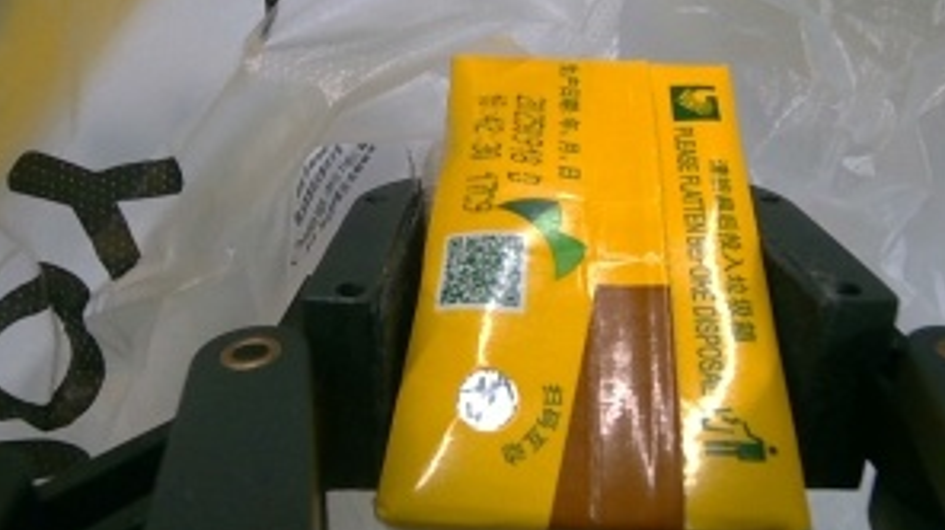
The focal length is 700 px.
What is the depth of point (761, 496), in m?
0.067
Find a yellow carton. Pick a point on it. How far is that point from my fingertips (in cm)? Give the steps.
Where the fingertips would meet: pixel (551, 240), depth ≈ 11.4 cm
Yellow carton: pixel (592, 419), depth ≈ 7.3 cm
Ahead = object depth - fingertip depth = 7.3 - 11.4 = -4.1 cm
Right of the fingertips ≈ 0.1 cm
Down from the fingertips ≈ 1.6 cm
Total distance = √(ahead² + right² + down²) = √((-4.1)² + 0.1² + 1.6²) = 4.4 cm
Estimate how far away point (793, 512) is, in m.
0.067
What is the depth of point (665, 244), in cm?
8.5
